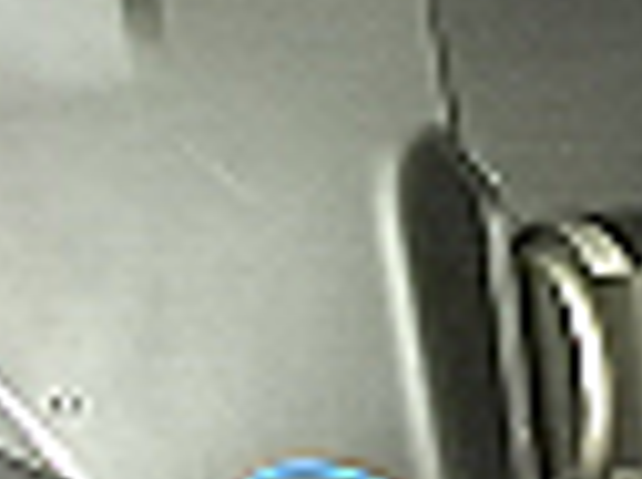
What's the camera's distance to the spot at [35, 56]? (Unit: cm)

40.8 cm.

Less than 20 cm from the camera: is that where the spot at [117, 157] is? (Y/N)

N

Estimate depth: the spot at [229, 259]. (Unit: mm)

Estimated at 397 mm.

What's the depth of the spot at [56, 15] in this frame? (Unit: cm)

41.4 cm from the camera.

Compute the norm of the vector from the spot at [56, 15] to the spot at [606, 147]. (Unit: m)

I get 0.265 m.

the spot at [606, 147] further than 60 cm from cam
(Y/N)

N

